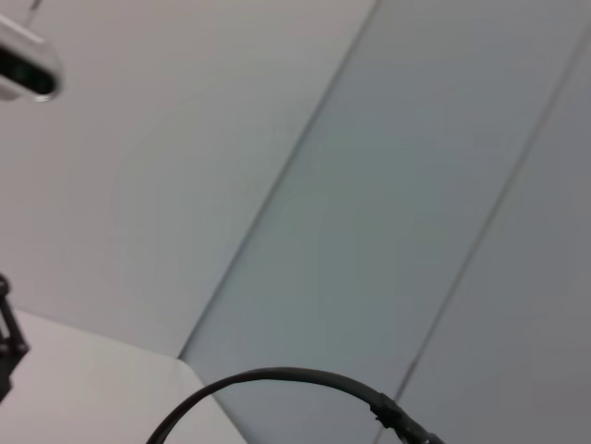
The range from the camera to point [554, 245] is 21.0 in.
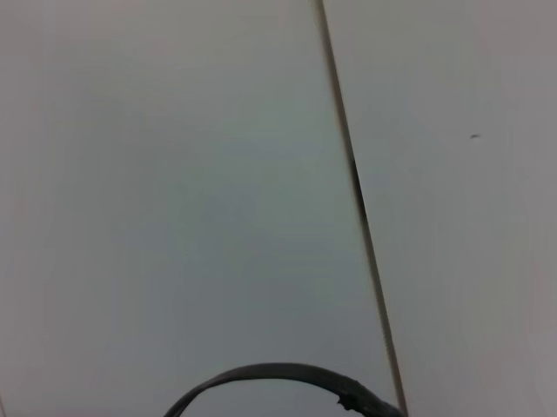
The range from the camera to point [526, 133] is 12.6 in.
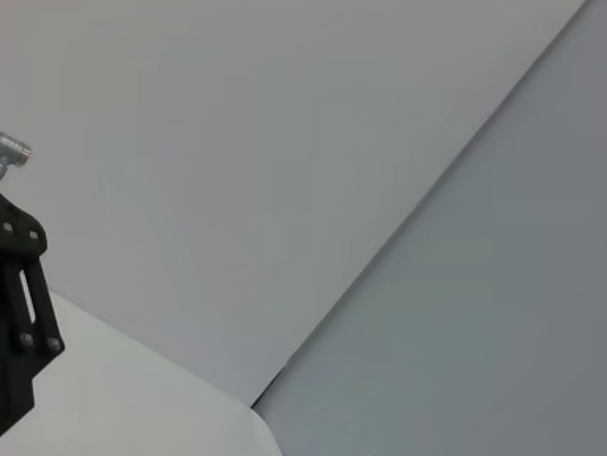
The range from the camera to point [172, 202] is 31.6 in.
